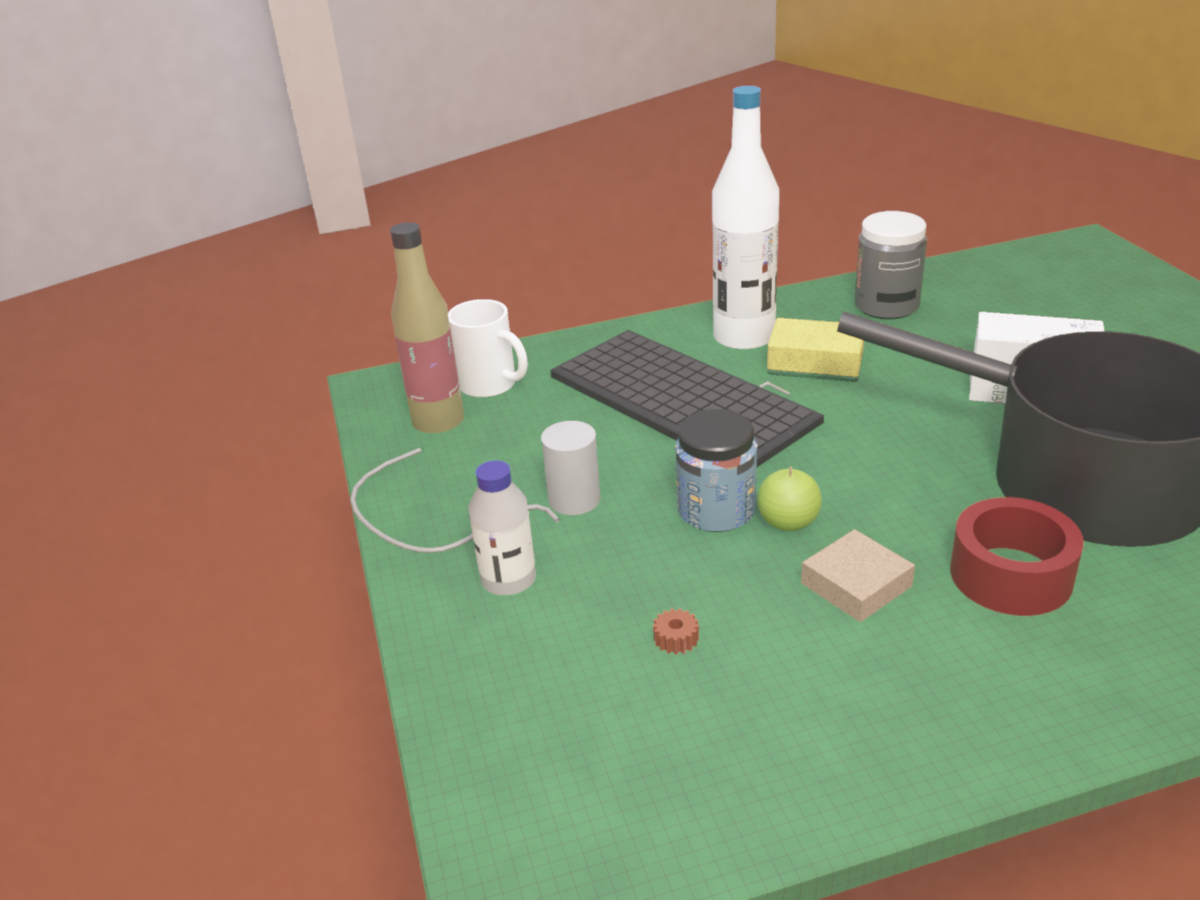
The direct distance between the bottle at <423, 338> and the mug at <485, 348> works out to 0.1 metres.
Between the spot at <434, 209> and the bottle at <423, 338>, the one more in the foreground is the bottle at <423, 338>.
The range from the camera to the mug at <485, 348> is 1.3 metres.
In the real scene, the spot at <531, 503> and the spot at <898, 250> are separated by 0.6 metres, point to point.
Measured from the camera, the spot at <725, 263> is 1.3 metres away.
